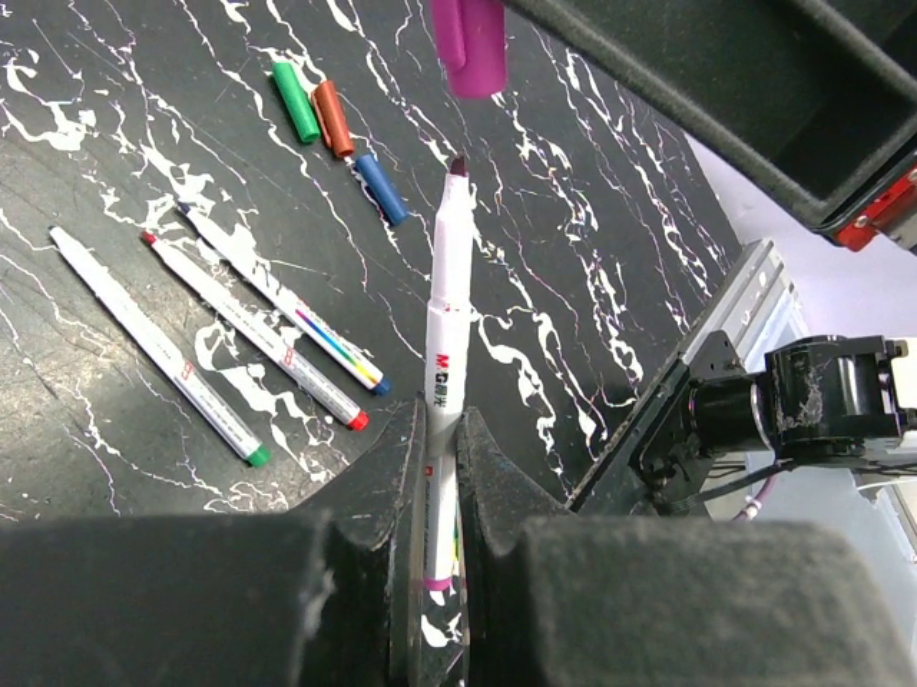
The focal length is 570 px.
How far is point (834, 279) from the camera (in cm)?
62.6
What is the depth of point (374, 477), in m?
0.096
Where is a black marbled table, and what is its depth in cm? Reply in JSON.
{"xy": [602, 286], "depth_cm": 44.4}
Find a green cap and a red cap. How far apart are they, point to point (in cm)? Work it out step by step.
Green cap: pixel (297, 100), depth ≈ 30.0 cm
Red cap: pixel (333, 118), depth ≈ 31.2 cm
Difference in the image plane ≈ 1.8 cm
Depth difference = 31.2 - 30.0 = 1.2 cm
Total distance = sqrt(difference in the image plane^2 + depth difference^2) = sqrt(1.8^2 + 1.2^2) = 2.2 cm
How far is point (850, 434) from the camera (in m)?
0.357
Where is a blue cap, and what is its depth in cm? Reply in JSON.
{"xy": [380, 188], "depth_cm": 32.3}
